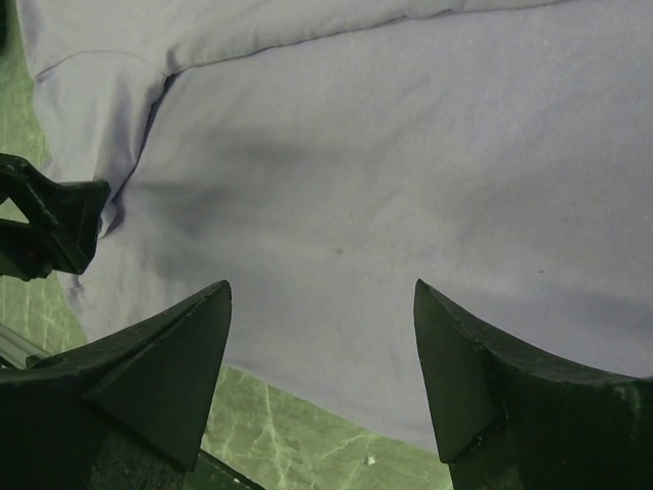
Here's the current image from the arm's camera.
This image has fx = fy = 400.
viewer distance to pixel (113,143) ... 35.4 cm.
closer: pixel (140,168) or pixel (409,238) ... Pixel (409,238).
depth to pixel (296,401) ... 29.4 cm.
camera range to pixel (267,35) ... 25.5 cm.
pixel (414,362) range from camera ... 23.6 cm.
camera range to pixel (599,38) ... 16.8 cm.
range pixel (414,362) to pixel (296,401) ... 10.6 cm.
